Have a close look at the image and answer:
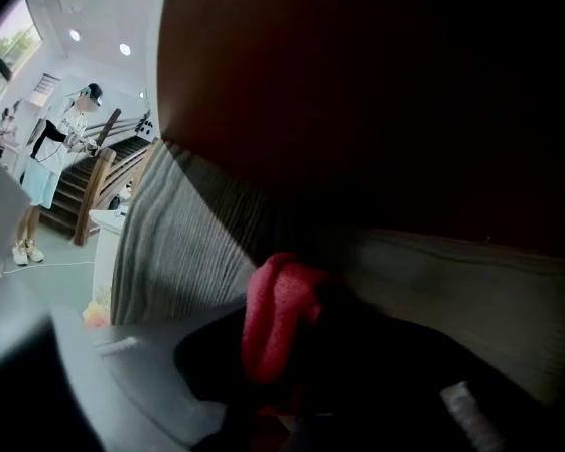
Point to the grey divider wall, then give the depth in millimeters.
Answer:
(185, 238), 71 millimeters

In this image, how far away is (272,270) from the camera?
8.6 cm

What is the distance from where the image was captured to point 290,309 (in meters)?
0.077

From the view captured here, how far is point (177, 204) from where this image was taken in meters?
0.067

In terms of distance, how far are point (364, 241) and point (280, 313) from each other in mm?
77

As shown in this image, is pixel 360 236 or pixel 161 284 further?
pixel 360 236

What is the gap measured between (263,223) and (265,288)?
0.041 meters

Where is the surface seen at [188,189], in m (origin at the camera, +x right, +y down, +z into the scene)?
(-0.048, -0.018, 0.069)

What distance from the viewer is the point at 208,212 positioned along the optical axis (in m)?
0.077

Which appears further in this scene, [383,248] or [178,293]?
[383,248]

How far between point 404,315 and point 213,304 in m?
0.117

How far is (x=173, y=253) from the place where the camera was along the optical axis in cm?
6.8

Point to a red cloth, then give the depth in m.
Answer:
(276,318), 0.076 m

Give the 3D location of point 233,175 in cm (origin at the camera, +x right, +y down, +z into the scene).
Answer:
(-2.8, -2.9, 8.2)

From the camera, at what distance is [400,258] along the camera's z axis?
8.3 cm

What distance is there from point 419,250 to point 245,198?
113 millimetres

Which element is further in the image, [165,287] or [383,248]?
[383,248]

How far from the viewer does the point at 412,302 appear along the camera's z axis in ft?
0.227

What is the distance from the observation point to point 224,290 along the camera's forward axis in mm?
88
